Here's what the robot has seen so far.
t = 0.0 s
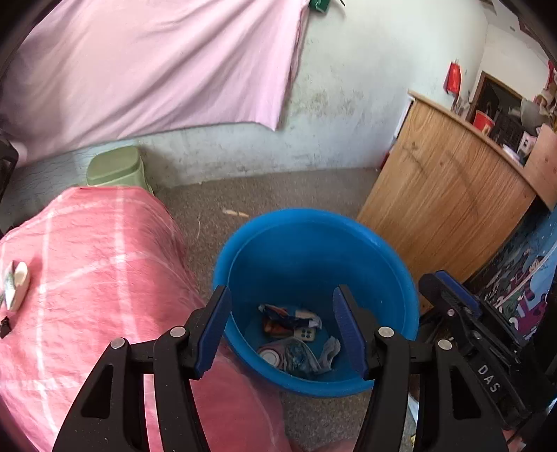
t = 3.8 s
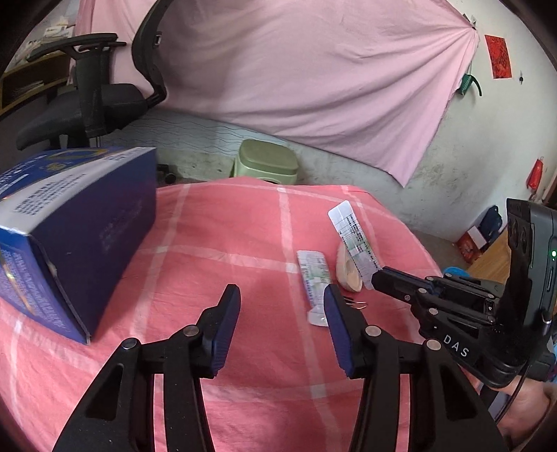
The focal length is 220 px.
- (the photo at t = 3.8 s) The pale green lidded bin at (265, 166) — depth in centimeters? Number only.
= 74.3
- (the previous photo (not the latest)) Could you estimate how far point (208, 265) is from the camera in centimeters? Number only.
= 75.0
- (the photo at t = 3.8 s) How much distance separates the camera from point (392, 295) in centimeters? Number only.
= 14.6
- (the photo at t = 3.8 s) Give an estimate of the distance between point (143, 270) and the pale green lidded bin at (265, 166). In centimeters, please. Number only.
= 66.6
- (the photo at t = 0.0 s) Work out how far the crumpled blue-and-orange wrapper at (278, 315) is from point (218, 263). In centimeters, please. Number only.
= 24.5
